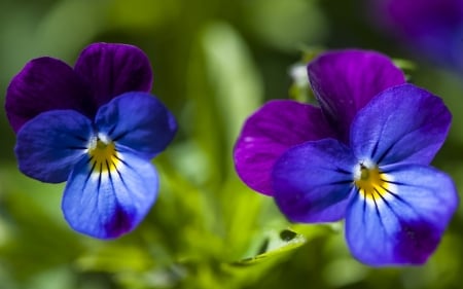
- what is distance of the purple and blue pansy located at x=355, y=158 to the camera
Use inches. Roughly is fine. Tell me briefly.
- Around 9 in.
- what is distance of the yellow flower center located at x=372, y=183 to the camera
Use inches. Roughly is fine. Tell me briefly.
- Around 9 in.
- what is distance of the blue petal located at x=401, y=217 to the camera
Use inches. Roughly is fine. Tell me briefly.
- Around 9 in.
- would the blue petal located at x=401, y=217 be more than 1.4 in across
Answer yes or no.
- No
